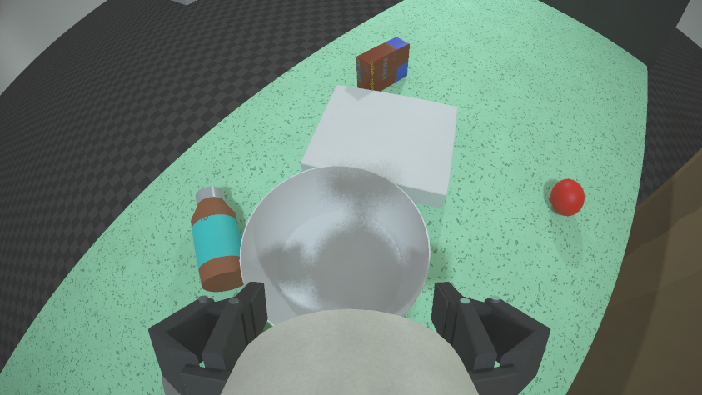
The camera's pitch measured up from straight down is 29°.
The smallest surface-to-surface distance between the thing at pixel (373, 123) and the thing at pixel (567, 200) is 4.6 in.
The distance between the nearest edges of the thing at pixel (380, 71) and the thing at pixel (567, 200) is 9.4 in.
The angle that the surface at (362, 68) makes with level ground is 90°.
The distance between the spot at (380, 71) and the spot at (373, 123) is 3.2 in.
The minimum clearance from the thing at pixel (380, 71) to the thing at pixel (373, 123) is 0.5 in.
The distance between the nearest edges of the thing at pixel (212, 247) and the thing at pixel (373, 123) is 3.2 in.
